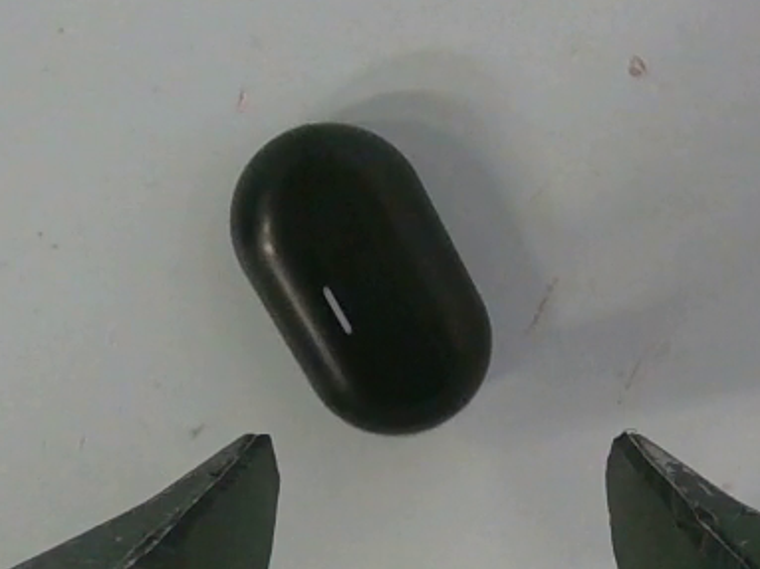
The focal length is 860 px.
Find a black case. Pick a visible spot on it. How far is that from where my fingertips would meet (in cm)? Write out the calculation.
Where the fingertips would meet: at (440, 452), depth ≈ 14.9 cm
Black case: at (360, 278), depth ≈ 16.6 cm
Ahead = object depth − fingertip depth = 16.6 − 14.9 = 1.7 cm
Right of the fingertips ≈ -1.6 cm
Down from the fingertips ≈ -3.2 cm
Total distance = √(ahead² + right² + down²) = √(1.7² + (-1.6)² + (-3.2)²) = 4.0 cm
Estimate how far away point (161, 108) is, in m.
0.174
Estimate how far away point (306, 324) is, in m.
0.168
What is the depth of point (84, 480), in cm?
18.5
